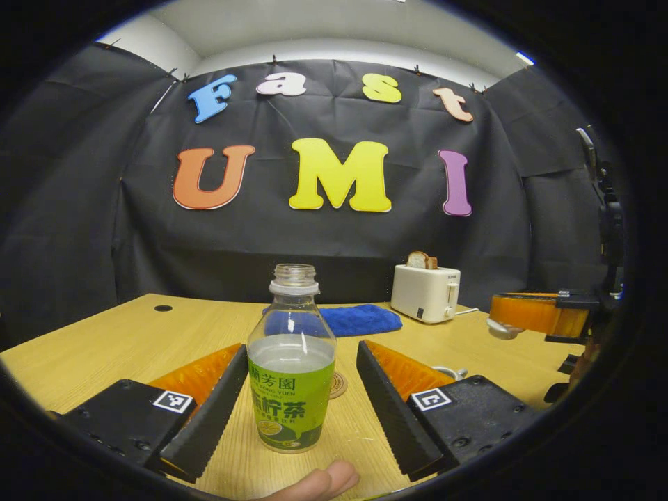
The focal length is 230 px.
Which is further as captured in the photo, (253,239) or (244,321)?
(253,239)

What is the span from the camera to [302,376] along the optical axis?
11.3 centimetres

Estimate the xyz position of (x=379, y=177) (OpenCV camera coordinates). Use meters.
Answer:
(0.159, -0.275, 0.702)

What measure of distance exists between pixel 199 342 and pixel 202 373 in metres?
0.31

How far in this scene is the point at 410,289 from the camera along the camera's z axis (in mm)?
590

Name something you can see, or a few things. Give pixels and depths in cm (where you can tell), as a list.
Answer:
- white toaster (425, 292): 53.2 cm
- table (133, 342): 24.2 cm
- small white lid (504, 328)
- upright bottle (291, 362): 11.6 cm
- folded blue cloth (360, 320): 48.5 cm
- round coaster (338, 385): 25.4 cm

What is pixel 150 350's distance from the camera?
0.790ft

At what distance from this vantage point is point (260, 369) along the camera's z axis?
11.4cm

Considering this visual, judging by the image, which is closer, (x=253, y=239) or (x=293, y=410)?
(x=293, y=410)

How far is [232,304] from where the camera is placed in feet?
1.94

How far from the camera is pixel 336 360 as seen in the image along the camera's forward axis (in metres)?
0.33

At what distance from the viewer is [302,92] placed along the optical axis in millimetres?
680

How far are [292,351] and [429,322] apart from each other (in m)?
0.50

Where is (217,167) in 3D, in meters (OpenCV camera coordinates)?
(-0.381, -0.324, 0.626)

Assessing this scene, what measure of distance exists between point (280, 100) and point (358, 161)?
419 mm

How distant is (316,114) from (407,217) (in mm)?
533

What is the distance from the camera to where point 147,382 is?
6.43 inches

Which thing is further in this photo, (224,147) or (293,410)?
(224,147)
